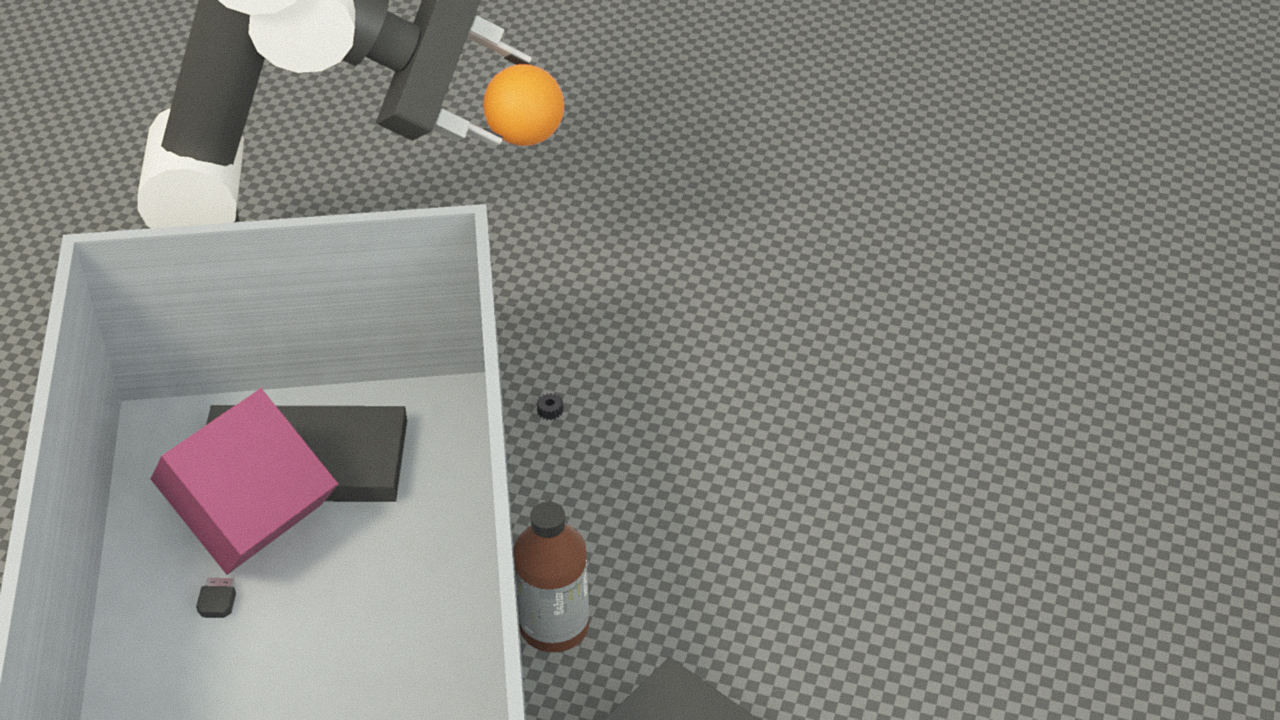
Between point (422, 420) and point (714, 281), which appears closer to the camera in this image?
point (422, 420)

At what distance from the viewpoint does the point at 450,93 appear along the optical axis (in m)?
2.248

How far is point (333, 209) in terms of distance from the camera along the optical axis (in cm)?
209.4

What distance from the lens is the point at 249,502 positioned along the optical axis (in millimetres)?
1672

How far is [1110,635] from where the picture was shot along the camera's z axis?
1.666m

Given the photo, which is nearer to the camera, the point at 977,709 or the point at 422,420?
the point at 977,709

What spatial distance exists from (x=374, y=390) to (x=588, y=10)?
718 millimetres

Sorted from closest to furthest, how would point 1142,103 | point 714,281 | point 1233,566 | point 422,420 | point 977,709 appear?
point 977,709 < point 1233,566 < point 422,420 < point 714,281 < point 1142,103

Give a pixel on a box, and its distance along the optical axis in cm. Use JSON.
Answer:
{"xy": [243, 480], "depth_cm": 167.6}

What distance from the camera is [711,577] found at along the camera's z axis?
171.6cm

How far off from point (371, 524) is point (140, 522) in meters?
0.223

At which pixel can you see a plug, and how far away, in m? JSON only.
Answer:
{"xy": [216, 598], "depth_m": 1.681}

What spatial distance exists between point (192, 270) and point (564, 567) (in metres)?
0.488

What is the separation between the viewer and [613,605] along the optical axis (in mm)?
1693

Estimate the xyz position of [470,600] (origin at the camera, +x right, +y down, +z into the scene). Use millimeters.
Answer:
(-157, 223, 1694)

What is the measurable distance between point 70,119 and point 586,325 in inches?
28.70

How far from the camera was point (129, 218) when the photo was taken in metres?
2.085

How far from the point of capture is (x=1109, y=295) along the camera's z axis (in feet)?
6.517

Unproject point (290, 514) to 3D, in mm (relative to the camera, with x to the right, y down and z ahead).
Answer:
(-321, 142, 1682)
